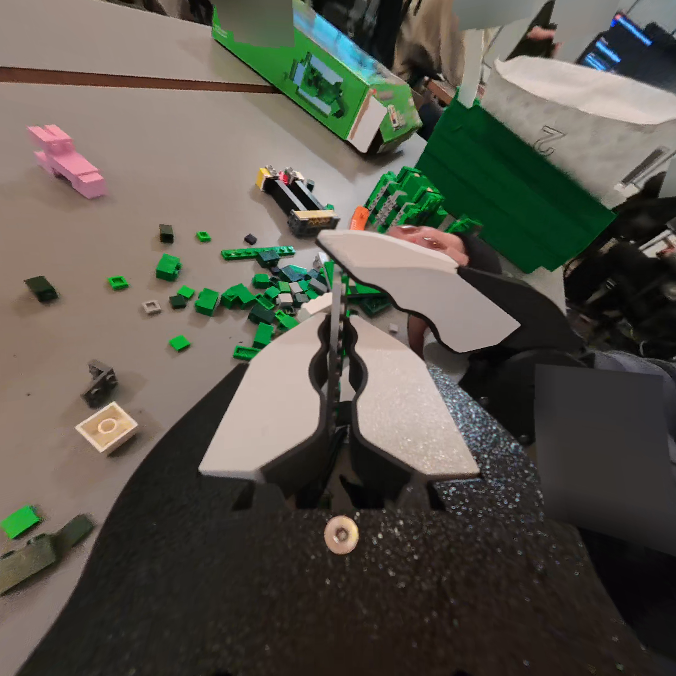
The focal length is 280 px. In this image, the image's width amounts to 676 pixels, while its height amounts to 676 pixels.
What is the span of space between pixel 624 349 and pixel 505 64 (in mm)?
2619

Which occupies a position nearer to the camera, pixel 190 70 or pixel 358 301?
pixel 358 301

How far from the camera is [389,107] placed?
0.444 metres

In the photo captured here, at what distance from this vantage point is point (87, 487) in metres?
0.120

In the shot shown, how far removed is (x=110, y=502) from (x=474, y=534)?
144mm

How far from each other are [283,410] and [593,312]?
10.479ft

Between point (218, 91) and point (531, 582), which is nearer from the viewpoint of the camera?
point (531, 582)

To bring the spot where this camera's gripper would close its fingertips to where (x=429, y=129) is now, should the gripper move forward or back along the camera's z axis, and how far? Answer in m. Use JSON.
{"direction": "forward", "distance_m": 1.246}

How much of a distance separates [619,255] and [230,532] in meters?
3.137

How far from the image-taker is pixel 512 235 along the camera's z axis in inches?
18.08

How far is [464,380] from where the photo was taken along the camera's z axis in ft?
0.496

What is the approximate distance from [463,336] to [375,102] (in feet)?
1.402

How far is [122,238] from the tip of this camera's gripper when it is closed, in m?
0.163

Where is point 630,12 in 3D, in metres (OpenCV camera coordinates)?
(4.223, -4.701, 4.096)

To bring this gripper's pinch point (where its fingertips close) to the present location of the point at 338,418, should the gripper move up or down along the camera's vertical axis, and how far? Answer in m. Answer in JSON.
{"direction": "down", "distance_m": 0.053}

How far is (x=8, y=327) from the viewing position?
0.137 metres

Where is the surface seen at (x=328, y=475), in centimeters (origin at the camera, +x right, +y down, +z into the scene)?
(-0.5, 8.0, 16.5)

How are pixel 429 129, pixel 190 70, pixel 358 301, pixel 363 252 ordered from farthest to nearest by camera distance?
pixel 429 129, pixel 190 70, pixel 358 301, pixel 363 252

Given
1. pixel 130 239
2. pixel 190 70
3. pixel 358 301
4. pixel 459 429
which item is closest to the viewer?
pixel 459 429

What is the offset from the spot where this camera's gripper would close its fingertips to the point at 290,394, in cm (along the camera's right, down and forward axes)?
(-1.4, 2.6, -6.0)

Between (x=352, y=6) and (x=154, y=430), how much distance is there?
3.266m

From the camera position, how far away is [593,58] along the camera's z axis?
3803 mm

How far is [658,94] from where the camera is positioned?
0.890 ft

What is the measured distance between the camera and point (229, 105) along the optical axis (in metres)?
0.351

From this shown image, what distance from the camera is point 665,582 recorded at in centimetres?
7.9

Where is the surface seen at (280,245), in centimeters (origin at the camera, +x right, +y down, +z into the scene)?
(-5.2, -8.3, 25.6)
